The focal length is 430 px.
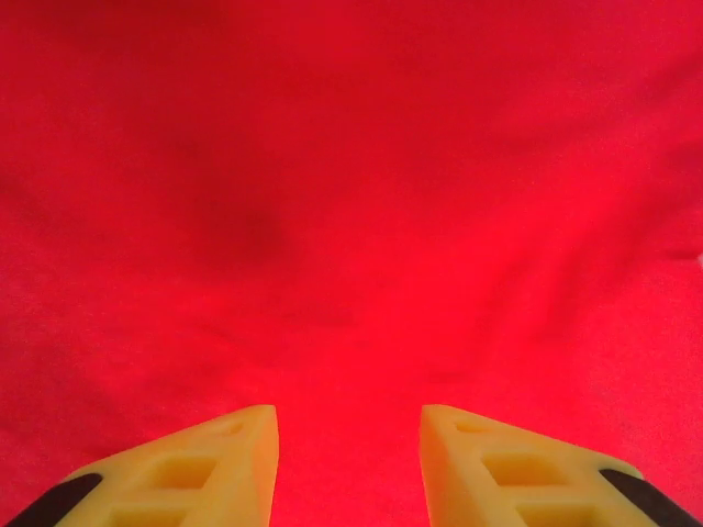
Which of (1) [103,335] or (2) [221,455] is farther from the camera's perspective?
(1) [103,335]

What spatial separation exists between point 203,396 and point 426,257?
0.089 metres

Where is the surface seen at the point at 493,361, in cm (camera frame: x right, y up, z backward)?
(6.4, -4.2, -18.5)

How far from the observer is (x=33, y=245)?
10.8 cm

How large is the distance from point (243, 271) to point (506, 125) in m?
0.102

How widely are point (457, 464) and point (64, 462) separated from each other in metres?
0.123

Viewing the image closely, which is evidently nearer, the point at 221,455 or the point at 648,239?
the point at 221,455

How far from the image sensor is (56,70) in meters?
0.098

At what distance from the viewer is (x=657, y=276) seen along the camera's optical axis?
21.0 centimetres

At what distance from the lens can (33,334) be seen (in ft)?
0.374

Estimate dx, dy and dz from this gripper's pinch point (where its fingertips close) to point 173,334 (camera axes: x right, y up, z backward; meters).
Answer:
(-0.052, 0.014, -0.035)

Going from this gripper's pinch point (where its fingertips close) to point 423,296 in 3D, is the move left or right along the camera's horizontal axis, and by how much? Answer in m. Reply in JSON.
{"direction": "right", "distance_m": 0.028}

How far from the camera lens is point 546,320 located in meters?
0.188

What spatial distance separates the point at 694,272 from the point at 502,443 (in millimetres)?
217

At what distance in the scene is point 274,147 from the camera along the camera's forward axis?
0.122 m

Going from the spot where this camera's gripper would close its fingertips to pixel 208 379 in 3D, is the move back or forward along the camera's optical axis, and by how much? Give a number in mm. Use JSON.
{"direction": "forward", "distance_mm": 44}

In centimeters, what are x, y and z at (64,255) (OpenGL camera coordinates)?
(-7.3, 0.3, -11.1)

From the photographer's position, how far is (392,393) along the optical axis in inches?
6.64

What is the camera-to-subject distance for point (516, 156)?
6.11 inches

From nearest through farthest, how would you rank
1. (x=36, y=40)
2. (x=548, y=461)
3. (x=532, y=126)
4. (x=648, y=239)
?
(x=548, y=461) → (x=36, y=40) → (x=532, y=126) → (x=648, y=239)

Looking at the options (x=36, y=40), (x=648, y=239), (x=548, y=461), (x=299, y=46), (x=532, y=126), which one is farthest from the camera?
(x=648, y=239)

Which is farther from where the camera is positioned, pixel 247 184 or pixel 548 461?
pixel 247 184

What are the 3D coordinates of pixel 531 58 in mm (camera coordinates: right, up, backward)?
(63, 70, -144)

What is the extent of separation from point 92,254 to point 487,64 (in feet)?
0.431

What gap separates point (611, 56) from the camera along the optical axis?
0.157m

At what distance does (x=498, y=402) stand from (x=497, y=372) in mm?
16

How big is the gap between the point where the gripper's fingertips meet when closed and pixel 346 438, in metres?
0.077
